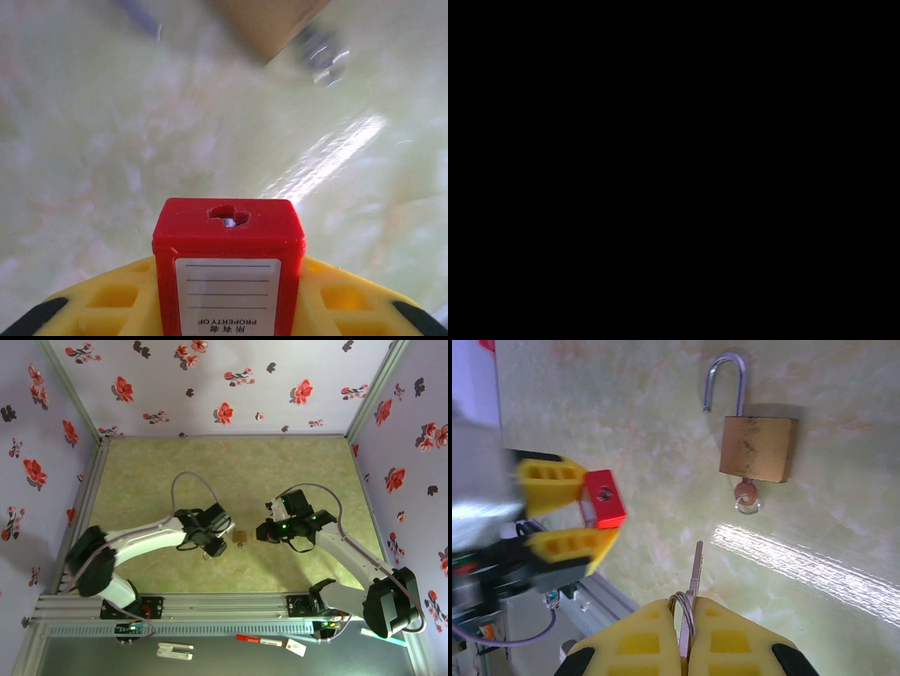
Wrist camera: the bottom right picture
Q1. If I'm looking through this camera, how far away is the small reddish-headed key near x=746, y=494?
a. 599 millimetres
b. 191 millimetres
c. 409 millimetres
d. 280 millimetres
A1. b.

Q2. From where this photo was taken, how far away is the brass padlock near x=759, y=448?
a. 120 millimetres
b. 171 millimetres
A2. b.

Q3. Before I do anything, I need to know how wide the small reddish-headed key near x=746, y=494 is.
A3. 16 millimetres

